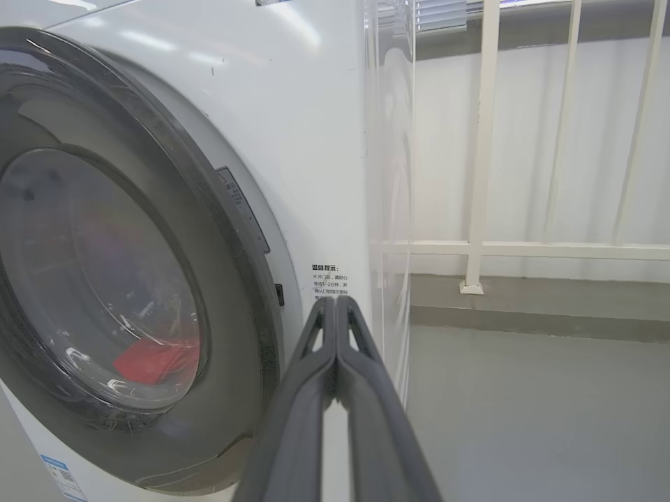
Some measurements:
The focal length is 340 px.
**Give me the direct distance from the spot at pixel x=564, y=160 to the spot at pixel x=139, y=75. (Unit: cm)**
roughly 104.6 cm

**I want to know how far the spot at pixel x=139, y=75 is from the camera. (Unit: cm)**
roughly 23.3 cm

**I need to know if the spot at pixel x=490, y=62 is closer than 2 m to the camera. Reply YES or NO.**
YES

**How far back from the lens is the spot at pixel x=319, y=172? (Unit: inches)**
roughly 9.6 in

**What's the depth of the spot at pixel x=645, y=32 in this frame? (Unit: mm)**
roughly 789 mm

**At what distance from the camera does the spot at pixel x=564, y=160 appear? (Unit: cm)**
roughly 93.6 cm

